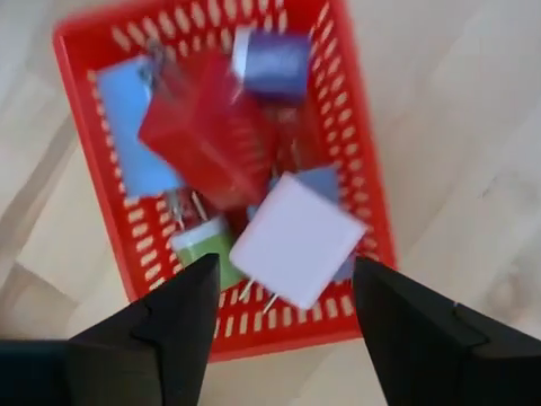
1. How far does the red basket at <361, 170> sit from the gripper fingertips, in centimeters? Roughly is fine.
~6 cm
